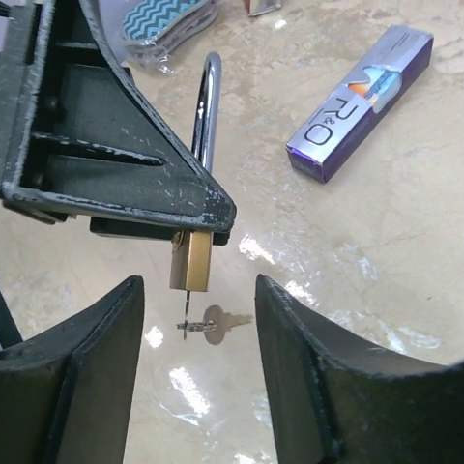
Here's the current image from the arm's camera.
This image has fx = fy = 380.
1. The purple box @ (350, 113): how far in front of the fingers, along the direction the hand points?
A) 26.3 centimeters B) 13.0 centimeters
A
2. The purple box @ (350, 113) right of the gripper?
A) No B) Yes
B
